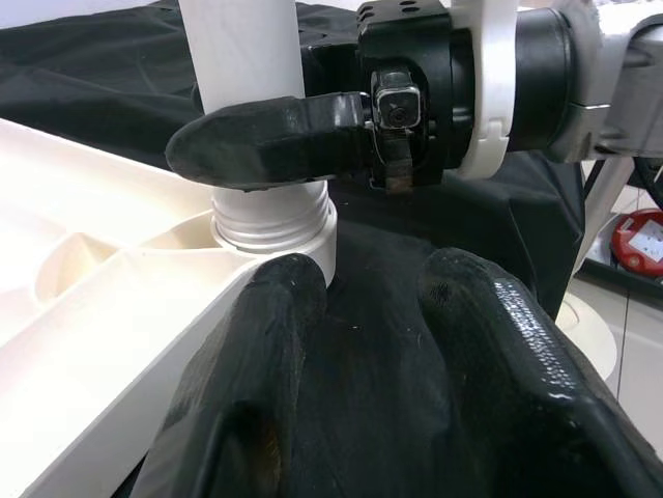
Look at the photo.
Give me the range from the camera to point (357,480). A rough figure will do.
Somewhere near 13 centimeters.
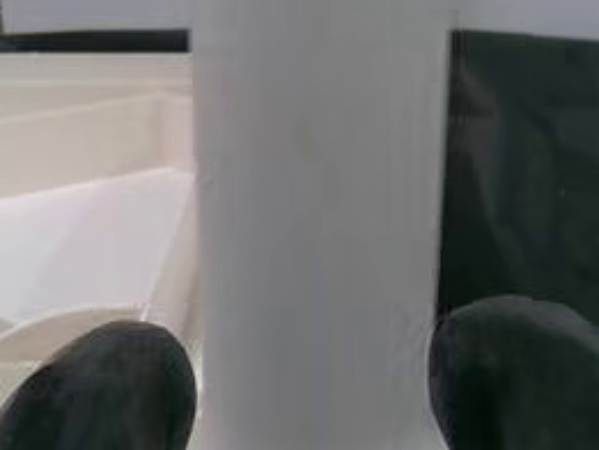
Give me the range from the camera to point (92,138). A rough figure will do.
Somewhere near 35 centimeters.
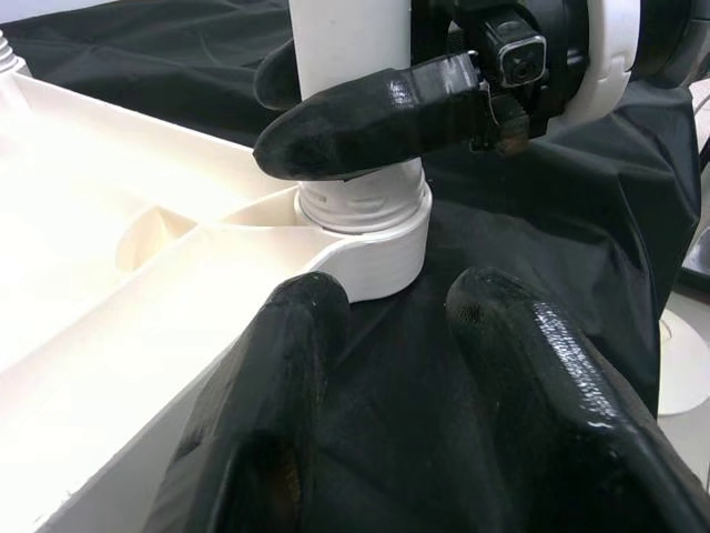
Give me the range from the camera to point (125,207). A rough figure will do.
Somewhere near 19 centimeters.
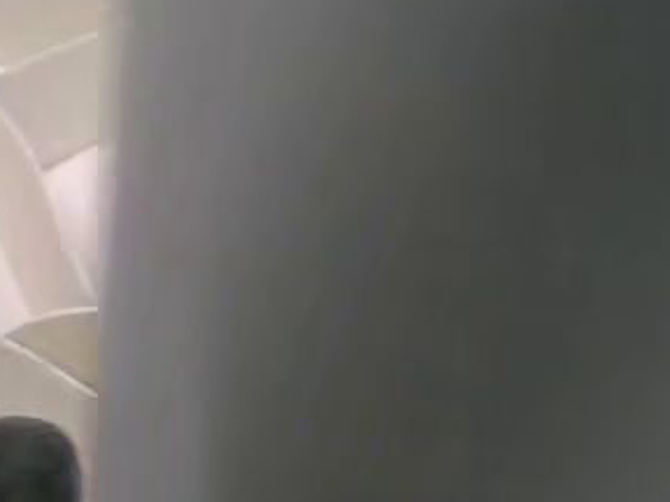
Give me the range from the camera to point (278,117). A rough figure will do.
Somewhere near 7 centimeters.
